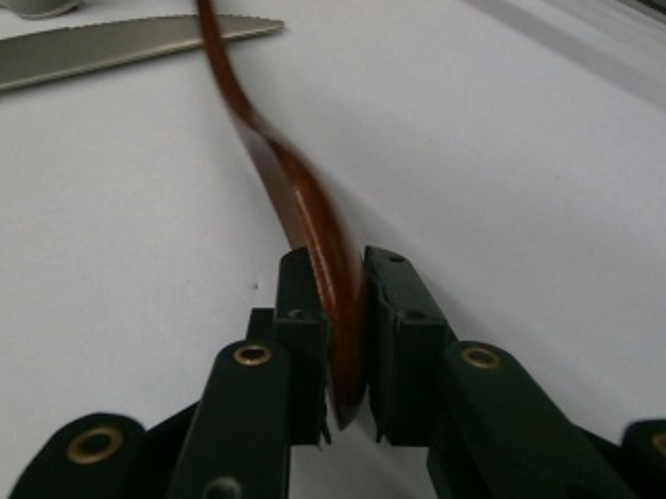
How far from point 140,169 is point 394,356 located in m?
0.095

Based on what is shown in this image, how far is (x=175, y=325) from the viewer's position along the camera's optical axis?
0.364 feet

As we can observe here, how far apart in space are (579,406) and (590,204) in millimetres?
51

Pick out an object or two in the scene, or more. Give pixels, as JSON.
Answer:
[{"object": "brown wooden spoon", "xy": [298, 198]}]

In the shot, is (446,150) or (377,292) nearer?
(377,292)

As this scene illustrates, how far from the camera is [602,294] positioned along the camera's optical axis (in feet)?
0.374

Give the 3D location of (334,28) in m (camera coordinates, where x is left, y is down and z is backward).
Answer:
(0.000, -0.071, -0.146)

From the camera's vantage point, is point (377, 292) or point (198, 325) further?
point (198, 325)

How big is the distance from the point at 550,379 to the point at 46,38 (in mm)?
178

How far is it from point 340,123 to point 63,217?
8.4 centimetres

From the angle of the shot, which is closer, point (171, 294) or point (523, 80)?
point (171, 294)

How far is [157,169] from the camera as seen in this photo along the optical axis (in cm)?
12.7

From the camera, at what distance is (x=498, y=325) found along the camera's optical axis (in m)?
0.112

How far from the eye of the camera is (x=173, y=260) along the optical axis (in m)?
0.117

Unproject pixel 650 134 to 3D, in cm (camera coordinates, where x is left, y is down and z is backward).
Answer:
(-8.6, -3.1, -13.0)

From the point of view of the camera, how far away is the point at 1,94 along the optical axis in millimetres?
136

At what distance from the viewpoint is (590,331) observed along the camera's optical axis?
0.111 metres

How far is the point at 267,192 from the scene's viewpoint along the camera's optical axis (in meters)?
0.106
